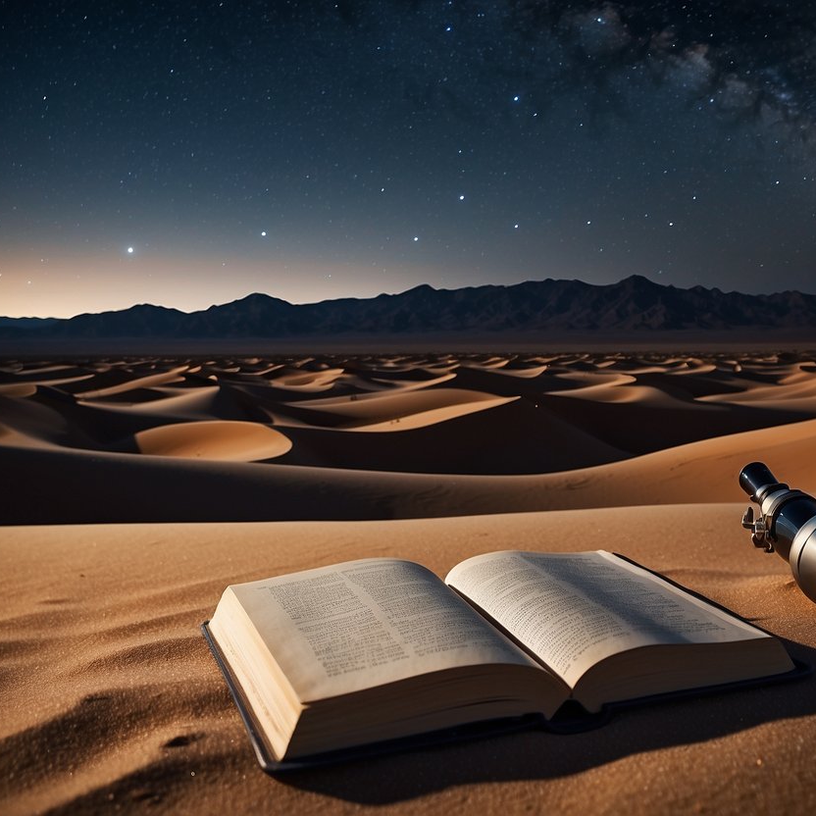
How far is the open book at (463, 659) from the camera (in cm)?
50.0
